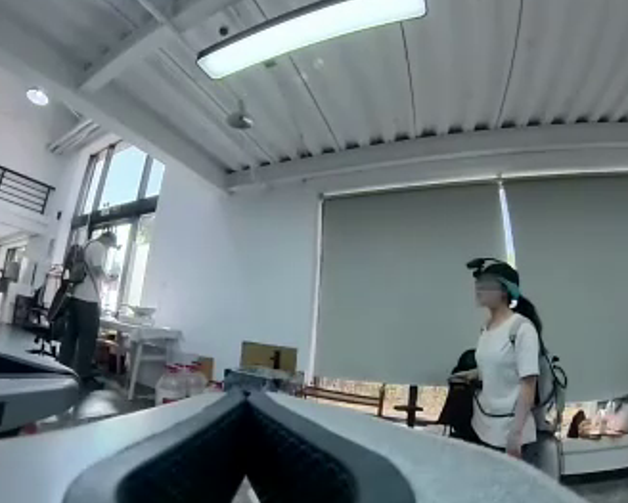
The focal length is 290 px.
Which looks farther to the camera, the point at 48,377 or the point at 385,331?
the point at 385,331

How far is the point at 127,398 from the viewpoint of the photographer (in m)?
2.155

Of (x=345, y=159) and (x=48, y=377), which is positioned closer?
(x=48, y=377)

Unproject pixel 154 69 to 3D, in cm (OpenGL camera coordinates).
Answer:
(-107.3, 131.4, -162.3)

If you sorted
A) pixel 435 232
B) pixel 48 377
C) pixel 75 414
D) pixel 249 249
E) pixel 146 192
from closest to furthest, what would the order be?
pixel 48 377 < pixel 75 414 < pixel 435 232 < pixel 249 249 < pixel 146 192

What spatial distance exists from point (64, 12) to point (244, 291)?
274.0cm

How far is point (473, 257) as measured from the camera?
2415 millimetres

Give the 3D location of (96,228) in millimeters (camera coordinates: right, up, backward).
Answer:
(-4048, 444, -4417)

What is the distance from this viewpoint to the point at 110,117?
170.5 centimetres

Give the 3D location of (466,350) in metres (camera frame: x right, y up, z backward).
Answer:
(1.169, -0.737, -2.089)

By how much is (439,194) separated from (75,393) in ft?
9.431

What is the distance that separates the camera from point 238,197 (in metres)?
3.164

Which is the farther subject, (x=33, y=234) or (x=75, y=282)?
(x=33, y=234)

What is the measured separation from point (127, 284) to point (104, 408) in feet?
8.147

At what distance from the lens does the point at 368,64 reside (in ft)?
5.665

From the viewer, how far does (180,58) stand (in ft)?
5.135

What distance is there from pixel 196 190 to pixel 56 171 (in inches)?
191.96

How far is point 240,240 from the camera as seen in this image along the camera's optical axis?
301.9 cm

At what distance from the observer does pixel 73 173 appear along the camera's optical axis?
4.774m

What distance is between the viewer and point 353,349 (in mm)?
2534

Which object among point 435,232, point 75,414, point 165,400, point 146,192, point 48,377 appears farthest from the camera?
point 146,192

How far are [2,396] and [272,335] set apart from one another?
2.668 m

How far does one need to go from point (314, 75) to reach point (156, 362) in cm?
297.4
